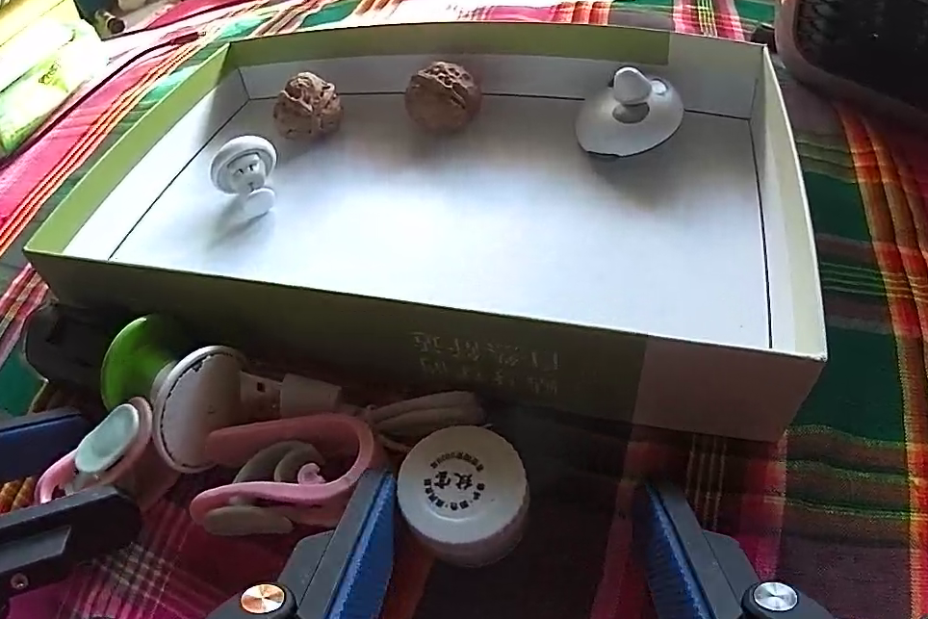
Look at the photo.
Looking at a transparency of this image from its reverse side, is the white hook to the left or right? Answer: Right.
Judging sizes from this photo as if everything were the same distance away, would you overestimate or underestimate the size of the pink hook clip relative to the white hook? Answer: Overestimate.
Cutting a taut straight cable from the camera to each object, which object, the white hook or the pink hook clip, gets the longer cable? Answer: The white hook.
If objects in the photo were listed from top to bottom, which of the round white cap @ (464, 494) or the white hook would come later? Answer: The round white cap.
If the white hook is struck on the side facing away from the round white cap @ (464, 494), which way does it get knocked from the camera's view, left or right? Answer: Right.
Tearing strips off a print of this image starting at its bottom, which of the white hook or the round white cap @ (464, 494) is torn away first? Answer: The round white cap.
